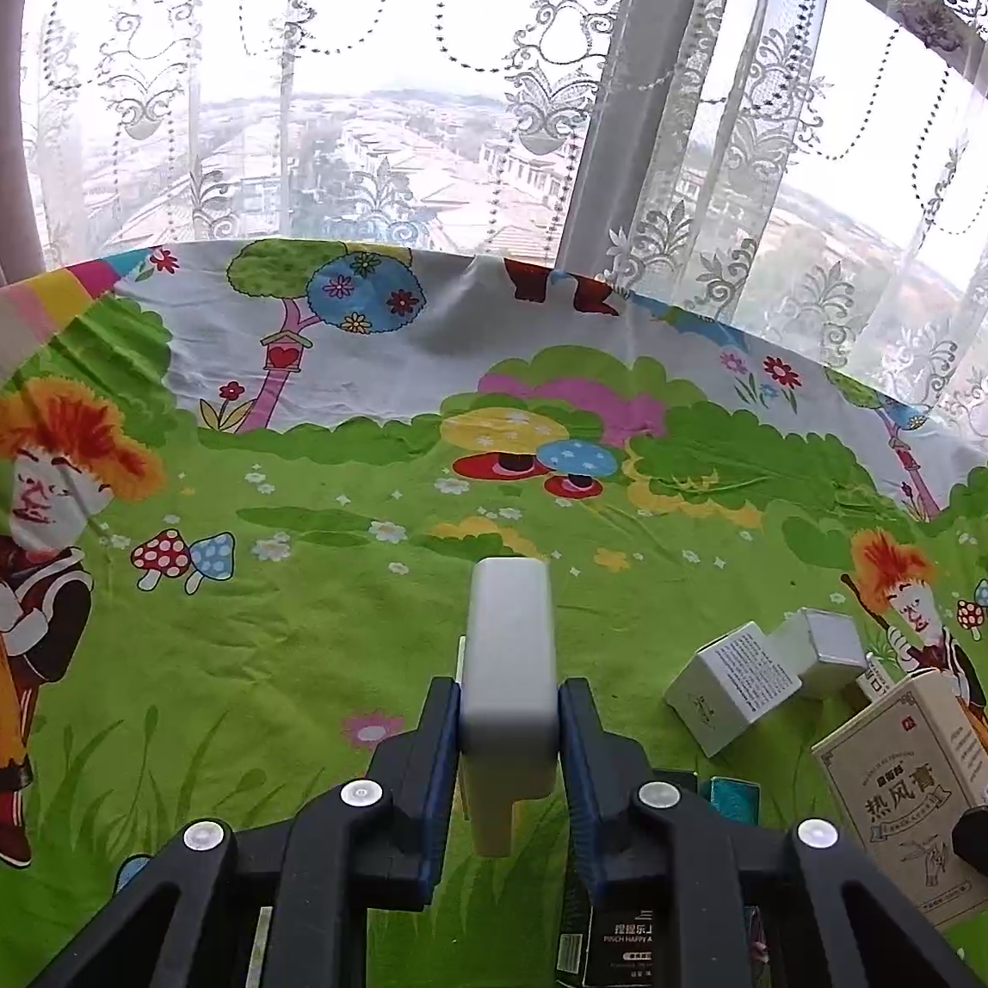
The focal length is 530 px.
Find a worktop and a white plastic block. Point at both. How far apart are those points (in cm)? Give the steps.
Worktop: pixel (256, 646), depth ≈ 22.1 cm
White plastic block: pixel (505, 656), depth ≈ 12.0 cm
Difference in the image plane ≈ 11.5 cm
Depth difference = 22.1 - 12.0 = 10.1 cm
Straight-line distance = sqrt(difference in the image plane^2 + depth difference^2) = sqrt(11.5^2 + 10.1^2) = 15.3 cm
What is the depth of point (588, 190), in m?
0.422
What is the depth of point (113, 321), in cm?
27.6
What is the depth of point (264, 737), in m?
0.194
